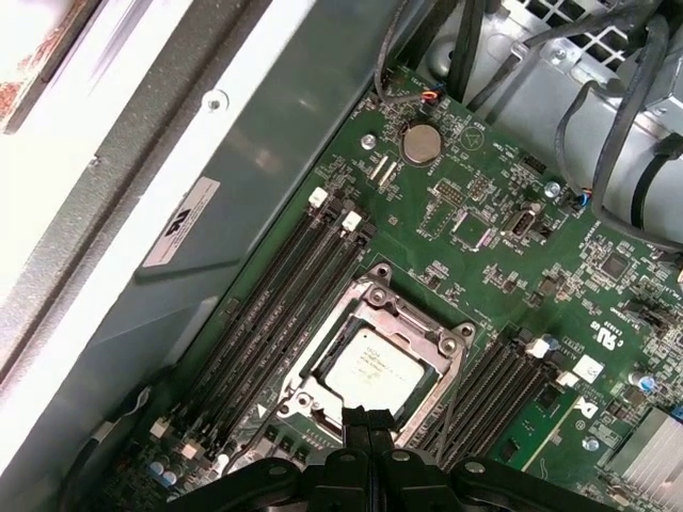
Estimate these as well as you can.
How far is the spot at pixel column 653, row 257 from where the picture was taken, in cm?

22.3 cm

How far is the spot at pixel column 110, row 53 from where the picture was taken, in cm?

25.0 cm

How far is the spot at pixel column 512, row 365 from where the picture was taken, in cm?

22.4 cm

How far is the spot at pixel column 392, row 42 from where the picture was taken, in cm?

21.2 cm

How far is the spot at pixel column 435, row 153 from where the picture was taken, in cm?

21.9 cm

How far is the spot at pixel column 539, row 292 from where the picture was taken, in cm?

22.7 cm

